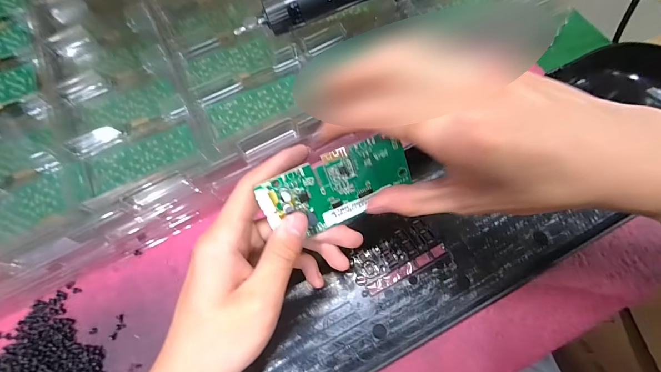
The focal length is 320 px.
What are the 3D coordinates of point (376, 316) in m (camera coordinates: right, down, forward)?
(0.039, 0.109, 0.268)

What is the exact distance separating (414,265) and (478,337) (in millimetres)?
74

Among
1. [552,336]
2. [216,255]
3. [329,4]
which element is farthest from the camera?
[329,4]

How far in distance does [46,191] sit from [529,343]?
43.2 cm

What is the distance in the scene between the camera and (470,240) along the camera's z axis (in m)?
0.28

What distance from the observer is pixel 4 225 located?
0.28 meters

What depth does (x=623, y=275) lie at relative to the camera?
26.9cm

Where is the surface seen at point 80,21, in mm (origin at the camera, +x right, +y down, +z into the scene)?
(-290, -190, 372)

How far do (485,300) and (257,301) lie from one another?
19.4 centimetres

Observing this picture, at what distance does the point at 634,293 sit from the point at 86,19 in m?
0.62

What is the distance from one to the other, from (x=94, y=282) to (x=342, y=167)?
0.27m

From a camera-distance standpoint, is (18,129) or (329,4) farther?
(18,129)

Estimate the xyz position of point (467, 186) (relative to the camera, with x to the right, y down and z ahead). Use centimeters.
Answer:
(6.8, 0.0, 15.8)

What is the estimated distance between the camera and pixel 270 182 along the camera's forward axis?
0.19 meters

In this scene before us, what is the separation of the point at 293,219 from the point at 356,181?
46 millimetres

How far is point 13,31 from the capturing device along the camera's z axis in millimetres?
357

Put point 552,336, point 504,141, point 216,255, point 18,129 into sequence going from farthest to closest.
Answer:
point 18,129, point 552,336, point 216,255, point 504,141

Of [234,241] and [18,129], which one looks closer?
[234,241]

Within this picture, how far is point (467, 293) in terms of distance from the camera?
0.27 meters

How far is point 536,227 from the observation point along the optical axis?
0.929 ft

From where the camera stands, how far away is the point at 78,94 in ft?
1.06

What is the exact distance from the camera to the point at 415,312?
0.27 m

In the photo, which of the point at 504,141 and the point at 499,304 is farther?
the point at 499,304
